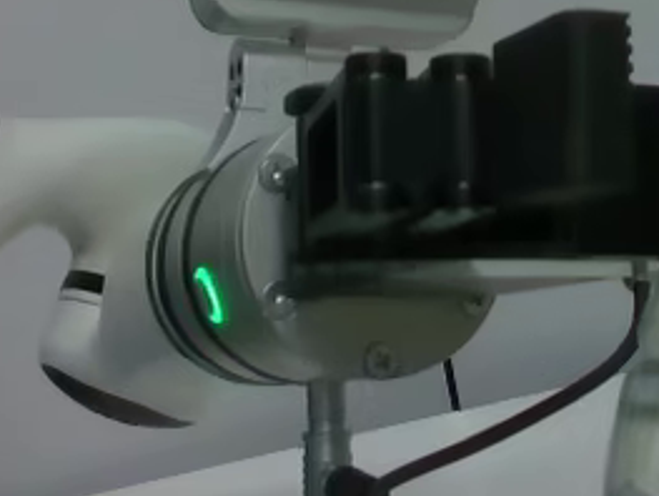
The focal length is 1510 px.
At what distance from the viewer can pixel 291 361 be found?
1.001 feet

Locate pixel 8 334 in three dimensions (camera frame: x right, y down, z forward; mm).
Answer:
(-158, 42, 779)

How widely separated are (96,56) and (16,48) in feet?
0.122

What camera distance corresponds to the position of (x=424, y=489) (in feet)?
2.322

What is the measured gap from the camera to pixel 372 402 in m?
0.817

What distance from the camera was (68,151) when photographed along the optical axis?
418mm

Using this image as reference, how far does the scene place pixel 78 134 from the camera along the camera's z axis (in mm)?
422

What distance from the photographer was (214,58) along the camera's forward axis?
0.754m

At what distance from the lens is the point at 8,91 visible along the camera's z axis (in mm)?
753

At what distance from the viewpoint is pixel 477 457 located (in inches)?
28.69

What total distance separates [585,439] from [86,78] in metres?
0.298

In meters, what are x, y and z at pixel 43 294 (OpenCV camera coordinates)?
(-0.140, 0.022, 0.770)

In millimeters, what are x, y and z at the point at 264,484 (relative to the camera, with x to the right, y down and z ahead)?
(-31, 114, 749)

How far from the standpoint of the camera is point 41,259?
2.514 feet
